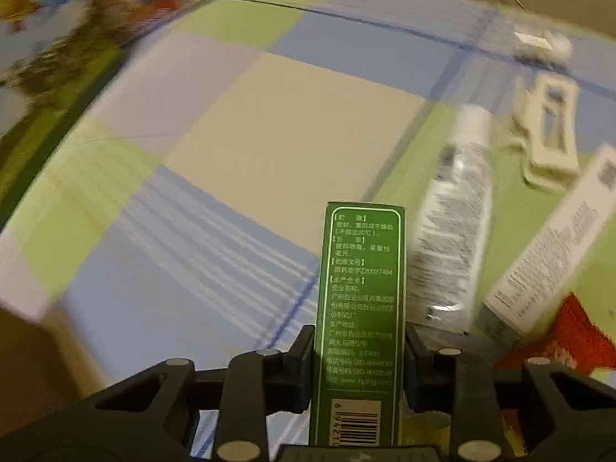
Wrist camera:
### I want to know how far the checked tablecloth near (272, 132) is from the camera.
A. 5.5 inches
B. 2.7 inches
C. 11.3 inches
C.

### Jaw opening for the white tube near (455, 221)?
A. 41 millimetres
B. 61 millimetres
A.

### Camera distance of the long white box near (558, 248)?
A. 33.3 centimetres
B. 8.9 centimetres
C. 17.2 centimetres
C.

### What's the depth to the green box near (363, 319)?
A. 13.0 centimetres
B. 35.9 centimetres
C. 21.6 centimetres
A.

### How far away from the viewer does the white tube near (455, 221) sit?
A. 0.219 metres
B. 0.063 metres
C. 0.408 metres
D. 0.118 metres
A.

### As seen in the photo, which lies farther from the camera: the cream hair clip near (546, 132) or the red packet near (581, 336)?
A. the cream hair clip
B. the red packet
A.

